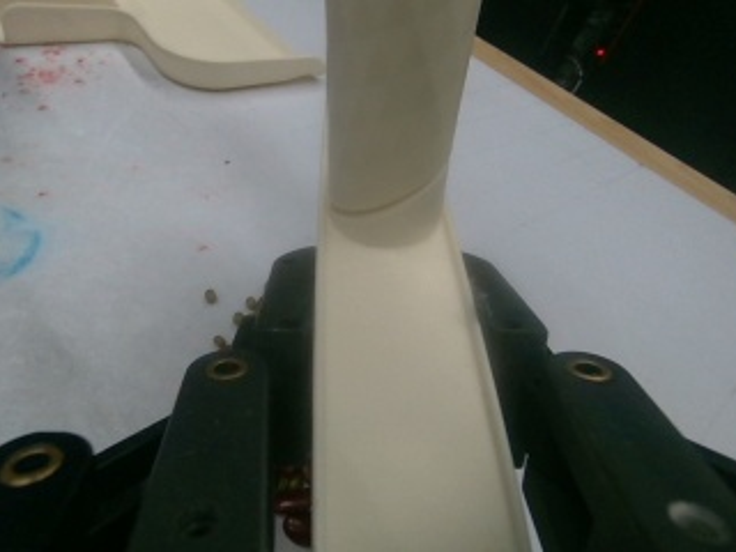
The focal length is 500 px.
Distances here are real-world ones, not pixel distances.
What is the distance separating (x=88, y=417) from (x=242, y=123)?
18.3 centimetres

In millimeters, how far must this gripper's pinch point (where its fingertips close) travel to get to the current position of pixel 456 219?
161

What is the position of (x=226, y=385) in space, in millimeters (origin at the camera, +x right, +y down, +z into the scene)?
(-19, 15, 68)

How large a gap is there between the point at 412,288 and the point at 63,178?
192 millimetres

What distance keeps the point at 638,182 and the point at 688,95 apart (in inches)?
56.96

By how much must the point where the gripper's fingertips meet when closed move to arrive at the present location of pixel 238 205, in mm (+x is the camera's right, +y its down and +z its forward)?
(-62, -39, 115)

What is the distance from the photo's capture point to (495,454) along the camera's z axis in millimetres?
71

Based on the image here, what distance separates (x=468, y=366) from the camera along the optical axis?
80 millimetres

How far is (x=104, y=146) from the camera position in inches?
9.19

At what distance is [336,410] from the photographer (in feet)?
0.24

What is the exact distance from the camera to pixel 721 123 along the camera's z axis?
1432mm

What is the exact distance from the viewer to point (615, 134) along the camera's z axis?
0.42m

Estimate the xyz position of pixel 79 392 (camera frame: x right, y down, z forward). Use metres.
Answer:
(-0.090, 0.036, 0.150)

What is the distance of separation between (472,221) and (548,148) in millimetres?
120

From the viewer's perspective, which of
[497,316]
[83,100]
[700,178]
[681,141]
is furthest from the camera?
[681,141]

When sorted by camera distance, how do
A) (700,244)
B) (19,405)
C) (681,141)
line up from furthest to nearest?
(681,141)
(700,244)
(19,405)

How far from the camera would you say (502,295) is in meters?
0.09

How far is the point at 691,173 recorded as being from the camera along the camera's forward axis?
16.29 inches

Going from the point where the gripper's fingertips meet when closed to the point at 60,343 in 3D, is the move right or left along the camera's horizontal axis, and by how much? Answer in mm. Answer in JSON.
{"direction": "left", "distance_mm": 104}

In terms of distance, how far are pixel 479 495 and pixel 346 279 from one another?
0.04 metres

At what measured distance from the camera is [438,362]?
8.1 cm

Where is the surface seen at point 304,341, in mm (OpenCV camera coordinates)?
(-10, 11, 81)

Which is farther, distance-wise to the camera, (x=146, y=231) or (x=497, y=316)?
(x=146, y=231)

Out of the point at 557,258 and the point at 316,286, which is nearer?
the point at 316,286

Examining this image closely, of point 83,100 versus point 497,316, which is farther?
point 83,100

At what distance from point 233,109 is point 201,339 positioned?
0.531ft

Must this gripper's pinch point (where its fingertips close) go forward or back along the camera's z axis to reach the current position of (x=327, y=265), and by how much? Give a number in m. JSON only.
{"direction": "back", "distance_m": 0.019}
